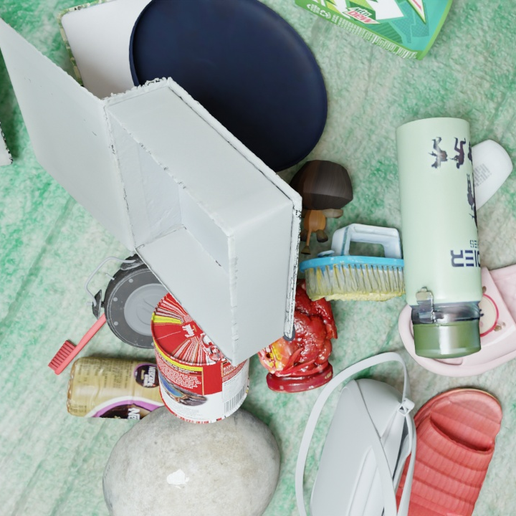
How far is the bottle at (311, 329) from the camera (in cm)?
66.5
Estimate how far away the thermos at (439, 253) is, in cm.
65.0
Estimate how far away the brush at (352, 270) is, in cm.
65.9
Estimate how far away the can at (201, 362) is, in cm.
61.1
